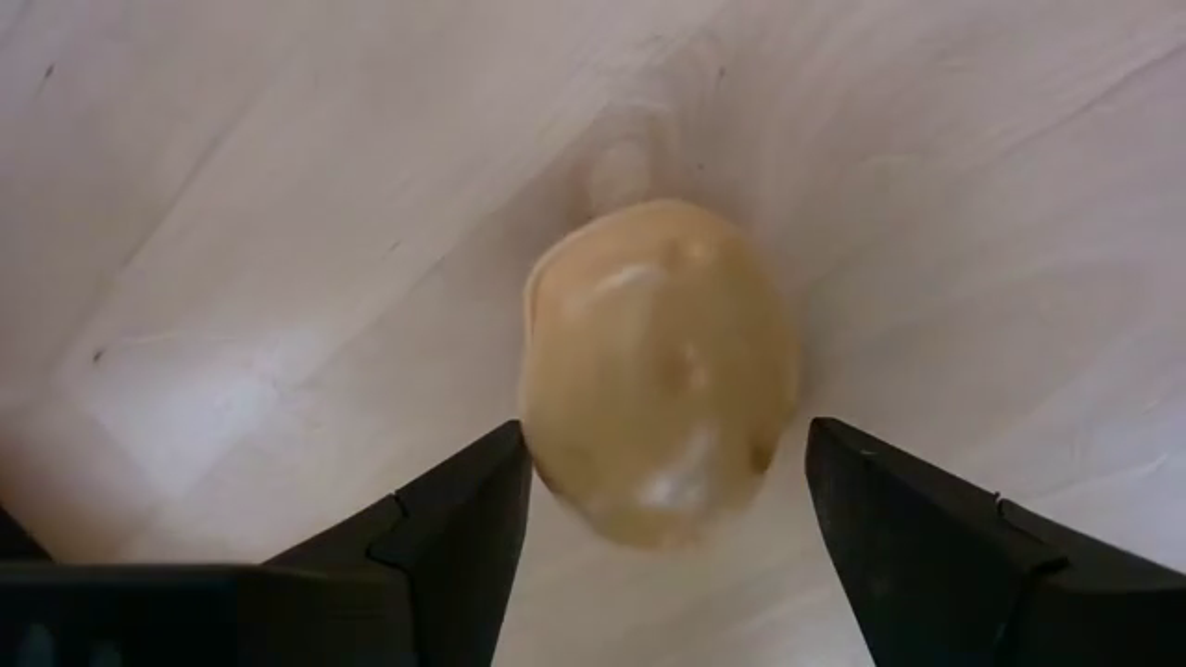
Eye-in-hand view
How much is the width of the tan lumpy potato-like toy, in mm?

46 mm

